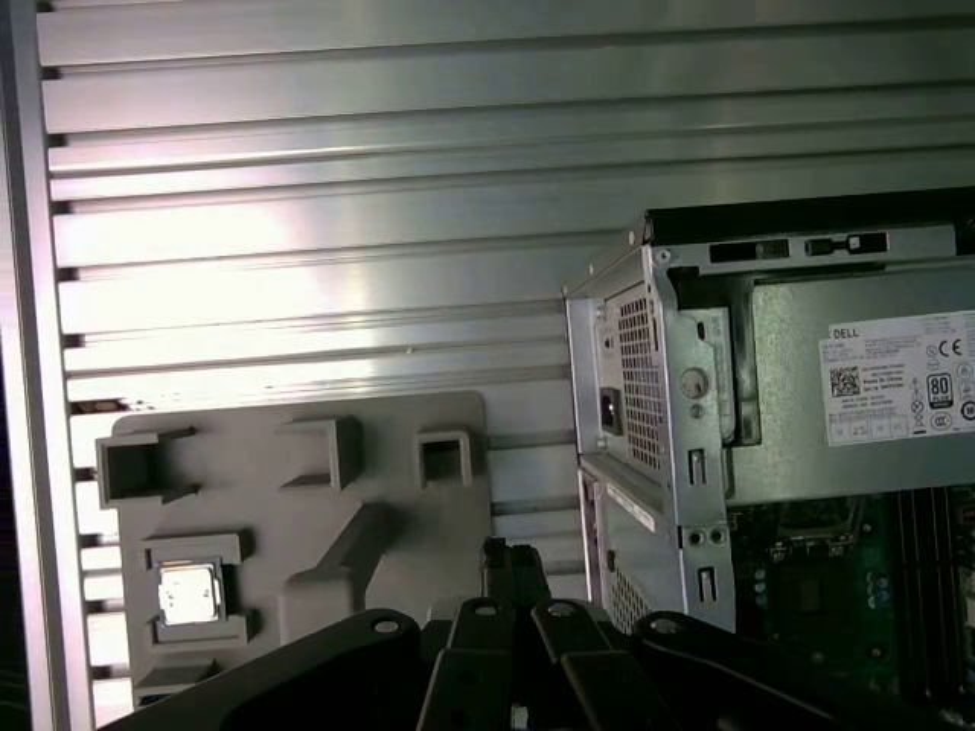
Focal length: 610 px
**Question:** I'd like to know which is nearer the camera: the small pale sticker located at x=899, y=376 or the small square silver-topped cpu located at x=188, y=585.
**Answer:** The small pale sticker

